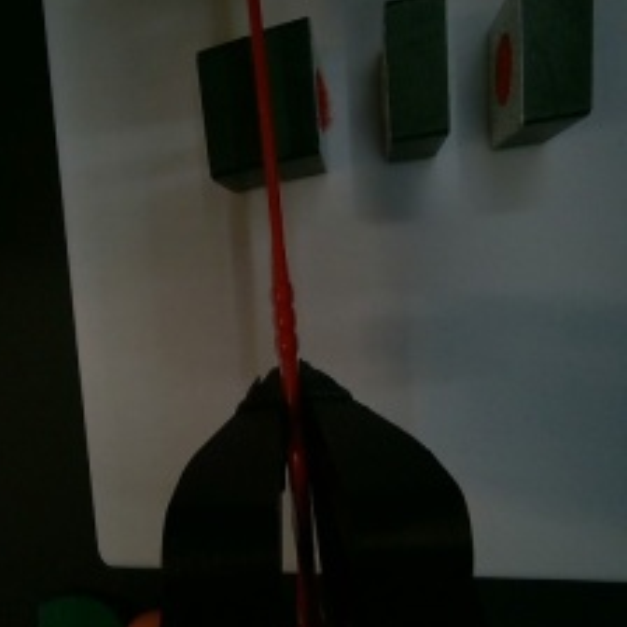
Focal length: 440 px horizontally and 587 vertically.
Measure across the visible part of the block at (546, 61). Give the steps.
Physical size ≈ 3.6 cm
Edge pixels: (491, 61), (592, 61)
Size in the image = 592 - 491 = 101 px
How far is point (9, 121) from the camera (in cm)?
23.6
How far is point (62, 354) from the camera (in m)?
0.239
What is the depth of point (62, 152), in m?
0.229
